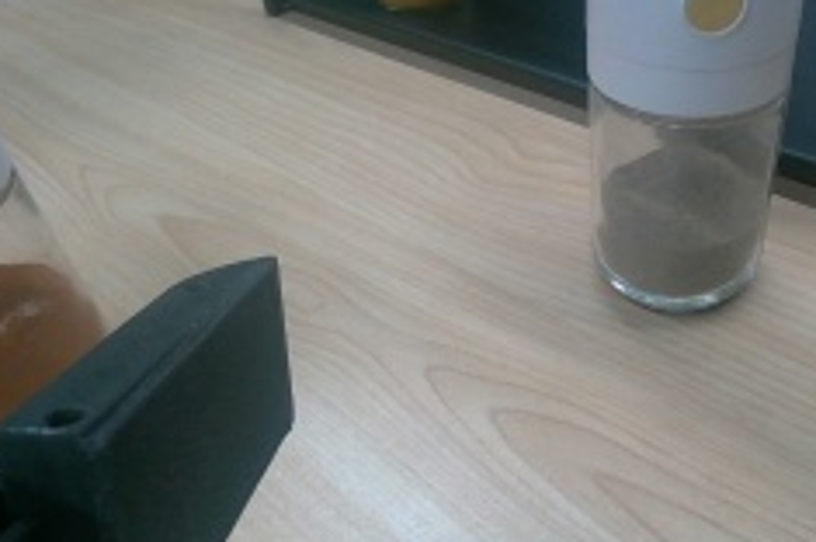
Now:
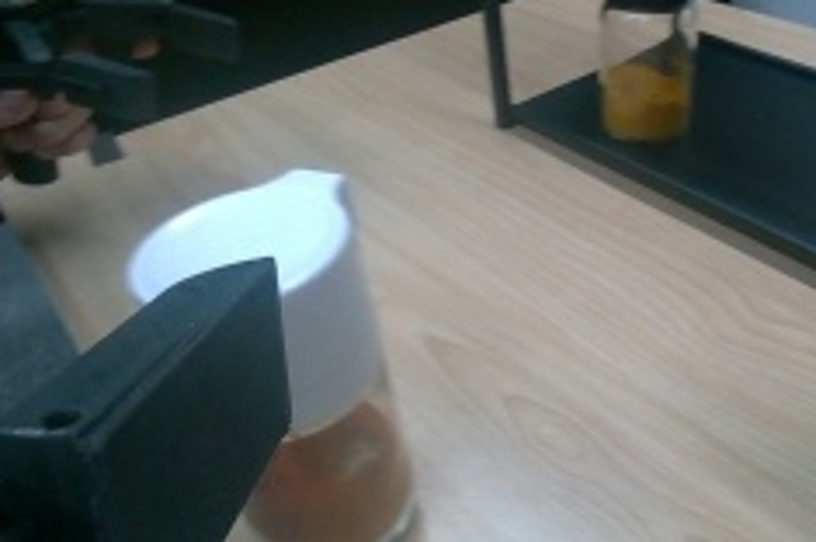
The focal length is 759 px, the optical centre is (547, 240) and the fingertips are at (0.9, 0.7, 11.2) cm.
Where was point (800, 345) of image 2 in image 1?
[565, 178]
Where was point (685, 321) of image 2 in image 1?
[448, 170]
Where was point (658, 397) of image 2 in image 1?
[410, 242]
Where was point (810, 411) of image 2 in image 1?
[570, 236]
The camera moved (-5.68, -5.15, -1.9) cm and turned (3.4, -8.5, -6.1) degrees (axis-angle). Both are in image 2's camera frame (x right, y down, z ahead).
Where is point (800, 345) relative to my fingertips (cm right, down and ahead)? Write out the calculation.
In image 1: (565, 178)
Lens distortion: small
With the camera's turn undone = (565, 178) rotated by (-3.4, 8.5, 6.1) degrees = (683, 231)
Shift in x = 683 − 800 = -117 px
Pixels from centre = 683 − 547 = 136 px
Depth = (focal length × move right − pixels from centre × move ahead) / shift = (759 × (-5.68) − 136 × (-1.9)) / (-117) = (-4311.12 − (-258.4)) / (-117) = -4052.72 / (-117) = 34.6 cm
Right of the camera = (x − centre x) × depth / focal length = (800 − 547) × 34.6 / 759 = 11.5 cm
Down from the camera = (y − centre y) × depth / focal length = (345 − 240) × 34.6 / 759 = 4.8 cm
From the fingertips = (right, down, depth) − fingertips = (11.5, 4.8, 34.6) − (0.9, 0.7, 11.2) = (10.6, 4.1, 23.4) cm
Between the fingers? no
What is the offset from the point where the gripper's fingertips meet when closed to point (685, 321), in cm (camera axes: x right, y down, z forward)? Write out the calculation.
In image 1: (448, 170)
Lens distortion: small
With the camera's turn undone = (448, 170) rotated by (-3.4, 8.5, 6.1) degrees = (567, 212)
Shift in x = 567 − 685 = -118 px
Pixels from centre = 567 − 547 = 20 px
Depth = (focal length × move right − pixels from centre × move ahead) / shift = (759 × (-5.68) − 20 × (-1.9)) / (-118) = (-4311.12 − (-38)) / (-118) = -4273.12 / (-118) = 36.2 cm
Right of the camera = (x − centre x) × depth / focal length = (685 − 547) × 36.2 / 759 = 6.6 cm
Down from the camera = (y − centre y) × depth / focal length = (321 − 240) × 36.2 / 759 = 3.9 cm
From the fingertips = (right, down, depth) − fingertips = (6.6, 3.9, 36.2) − (0.9, 0.7, 11.2) = (5.7, 3.2, 25.0) cm
Between the fingers? no
